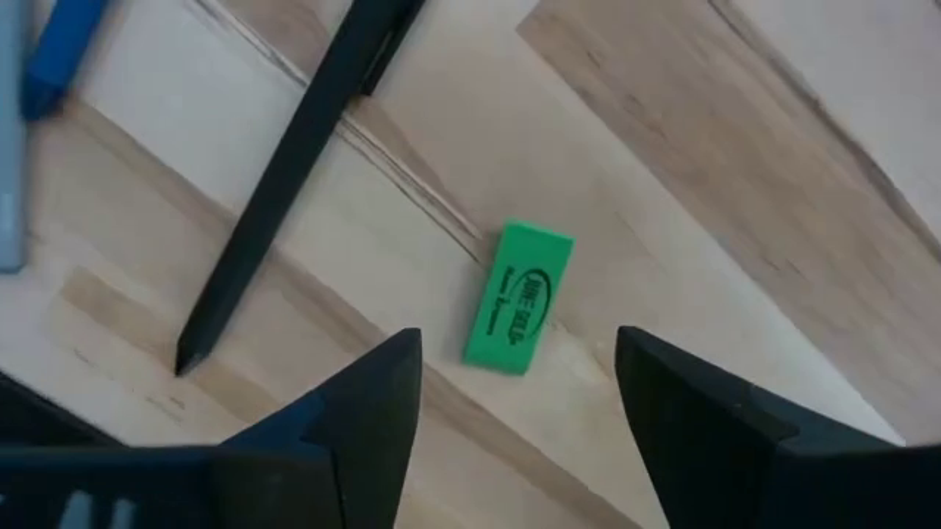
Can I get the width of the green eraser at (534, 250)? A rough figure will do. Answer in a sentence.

I'd estimate 2cm.

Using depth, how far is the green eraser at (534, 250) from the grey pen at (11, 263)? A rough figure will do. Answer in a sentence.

They're about 14cm apart.

